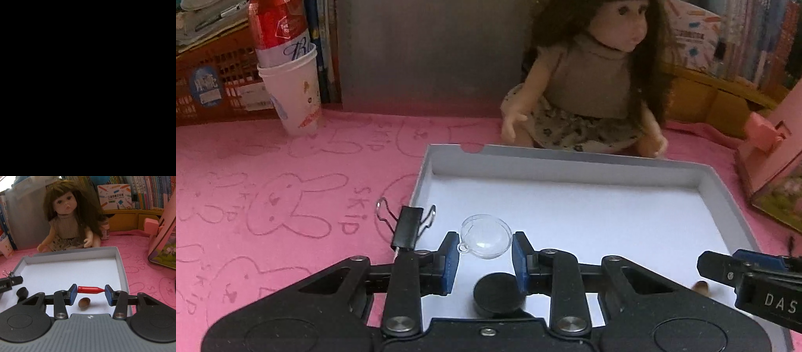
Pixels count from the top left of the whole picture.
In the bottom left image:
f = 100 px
**Question:** Please compute the straight-line distance between the white tray located at (120, 263) and the brown nut located at (84, 302). [inches] Round it.
**Answer:** 4

**Question:** What is the true 3D distance from point (98, 299) to the doll located at (66, 223) (inches)? Round it.
**Answer:** 9

**Question:** How far does the camera sit from point (10, 256) (inches)? Round it.
**Answer:** 15

**Question:** Tell me the distance from the viewpoint to the doll located at (66, 223). [inches] Round it.
**Answer:** 11

